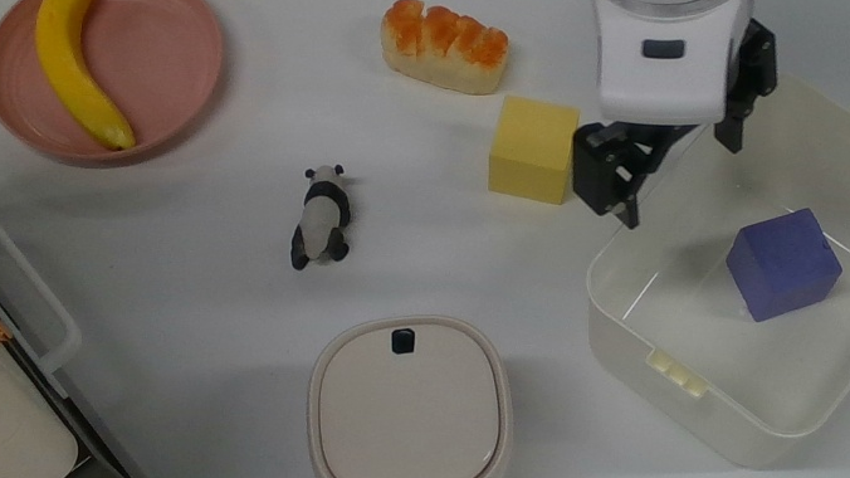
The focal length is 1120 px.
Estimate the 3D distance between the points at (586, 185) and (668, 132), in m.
0.063
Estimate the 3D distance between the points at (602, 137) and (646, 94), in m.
0.107
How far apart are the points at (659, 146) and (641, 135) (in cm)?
1.7
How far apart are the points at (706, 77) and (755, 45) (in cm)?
14.7
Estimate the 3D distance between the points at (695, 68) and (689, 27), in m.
0.022
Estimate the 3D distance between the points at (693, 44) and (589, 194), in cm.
16.3
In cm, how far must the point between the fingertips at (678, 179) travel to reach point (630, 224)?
5.0
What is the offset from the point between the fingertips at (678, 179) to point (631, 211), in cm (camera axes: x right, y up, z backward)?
-3.5, -2.4, 3.2
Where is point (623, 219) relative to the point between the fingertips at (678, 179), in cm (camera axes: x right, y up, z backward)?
-4.0, -2.8, 2.4
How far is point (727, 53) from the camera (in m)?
0.558
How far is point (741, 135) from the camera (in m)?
0.750
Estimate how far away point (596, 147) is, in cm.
65.9
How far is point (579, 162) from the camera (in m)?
0.683
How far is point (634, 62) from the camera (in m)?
0.562
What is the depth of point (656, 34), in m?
0.563
